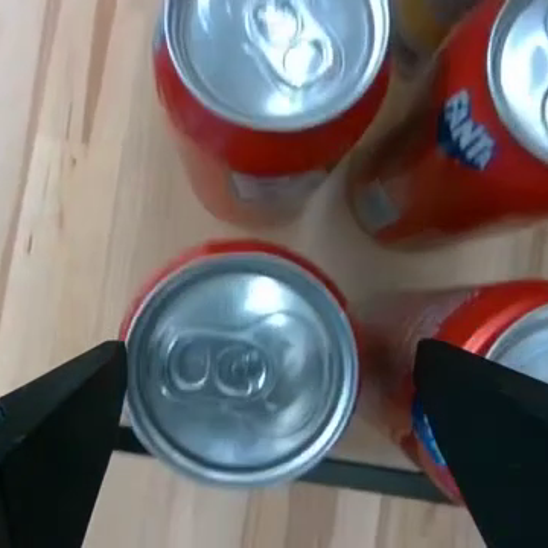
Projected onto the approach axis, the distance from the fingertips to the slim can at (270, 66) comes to 3.0 cm.
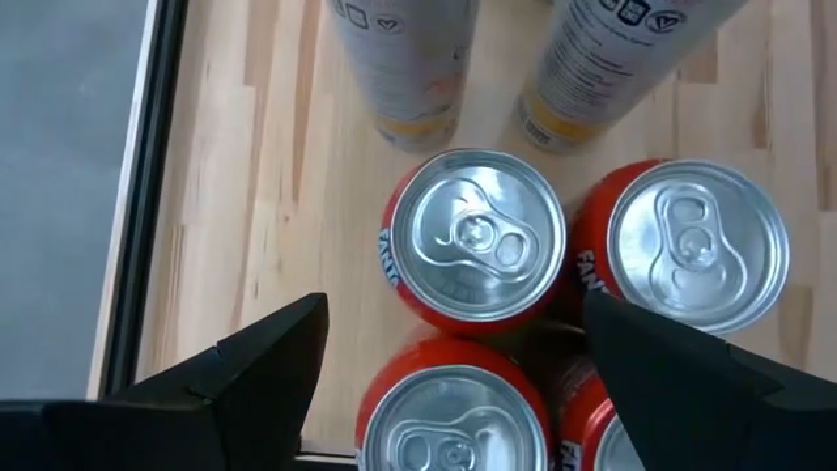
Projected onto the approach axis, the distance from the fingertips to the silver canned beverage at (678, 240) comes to 2.5 cm.
